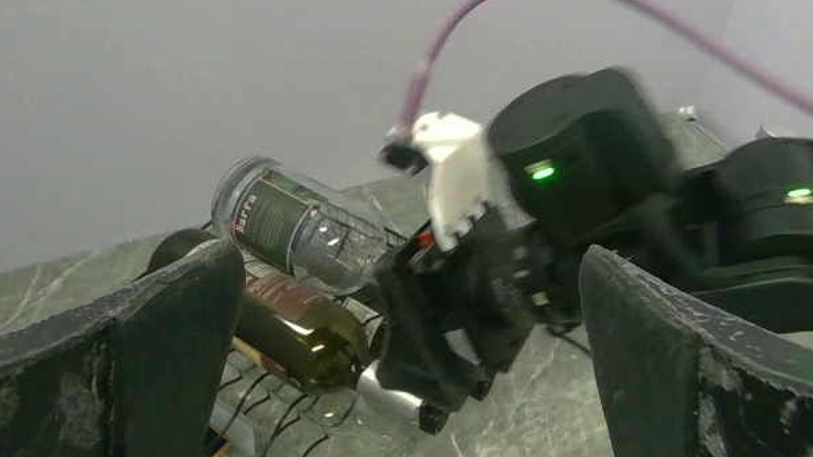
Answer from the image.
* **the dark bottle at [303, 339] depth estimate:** 17.7 inches.
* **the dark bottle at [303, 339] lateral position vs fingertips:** Left by 3.8 inches.
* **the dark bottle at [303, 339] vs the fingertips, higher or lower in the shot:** Lower.
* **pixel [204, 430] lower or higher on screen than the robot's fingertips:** Lower.
